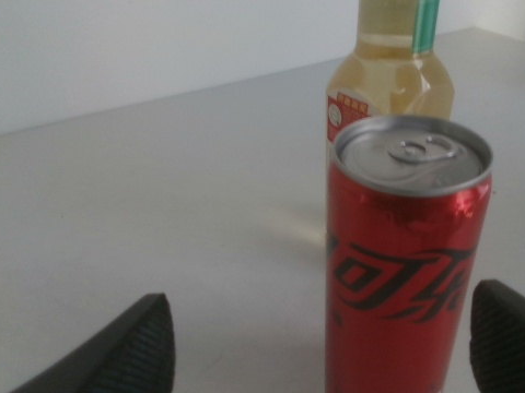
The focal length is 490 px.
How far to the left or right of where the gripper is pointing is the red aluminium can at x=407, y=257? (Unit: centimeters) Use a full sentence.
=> The lateral offset of the red aluminium can at x=407, y=257 from the gripper fingertips is 2.9 cm right.
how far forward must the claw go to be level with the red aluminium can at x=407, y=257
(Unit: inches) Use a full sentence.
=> Along the gripper's pointing direction, the red aluminium can at x=407, y=257 lies ahead of the fingertips by 1.8 in.
